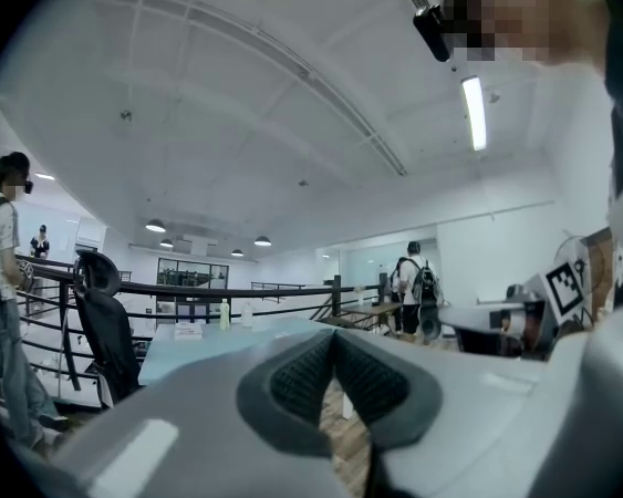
In camera coordinates, point (x=180, y=213) has a depth of 5.5m.
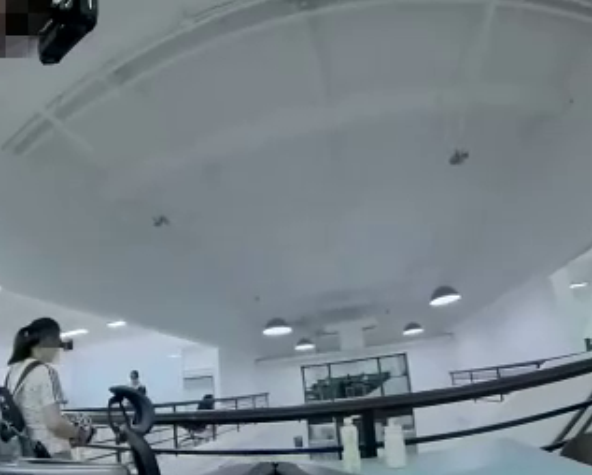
In camera coordinates, point (x=127, y=137) has a depth of 2.7m.
